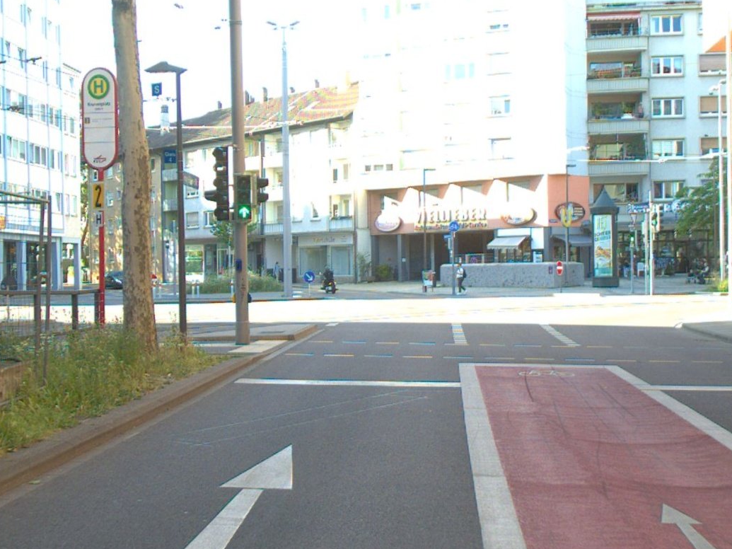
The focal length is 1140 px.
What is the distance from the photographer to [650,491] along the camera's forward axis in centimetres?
801

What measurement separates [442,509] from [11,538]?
104 inches

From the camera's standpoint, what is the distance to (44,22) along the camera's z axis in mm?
77243

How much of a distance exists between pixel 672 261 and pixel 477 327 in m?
55.1

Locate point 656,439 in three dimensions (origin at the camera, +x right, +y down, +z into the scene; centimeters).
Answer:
(259, 140, 1022)

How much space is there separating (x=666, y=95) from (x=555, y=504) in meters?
76.5

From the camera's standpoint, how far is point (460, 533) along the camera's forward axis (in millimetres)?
6645

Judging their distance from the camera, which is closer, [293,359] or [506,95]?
[293,359]

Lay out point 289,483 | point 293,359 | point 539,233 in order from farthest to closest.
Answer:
point 539,233 → point 293,359 → point 289,483

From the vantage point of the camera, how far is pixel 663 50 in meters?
80.1

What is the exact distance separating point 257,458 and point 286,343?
12.6 meters

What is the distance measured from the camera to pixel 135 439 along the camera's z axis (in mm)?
10046

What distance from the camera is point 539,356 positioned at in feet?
63.4

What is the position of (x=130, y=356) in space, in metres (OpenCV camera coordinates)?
(-2.76, 0.91, 13.35)

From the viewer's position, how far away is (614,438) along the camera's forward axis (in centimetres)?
1034

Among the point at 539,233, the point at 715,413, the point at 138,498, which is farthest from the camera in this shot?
the point at 539,233

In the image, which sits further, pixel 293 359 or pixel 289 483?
pixel 293 359

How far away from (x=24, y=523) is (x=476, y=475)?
10.9 feet

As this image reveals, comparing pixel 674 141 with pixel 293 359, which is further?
pixel 674 141

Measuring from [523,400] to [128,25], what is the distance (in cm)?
852

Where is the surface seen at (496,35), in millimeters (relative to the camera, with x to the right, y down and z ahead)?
(8873, -15603, 78075)

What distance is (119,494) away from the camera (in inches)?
301

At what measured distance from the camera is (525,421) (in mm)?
11457
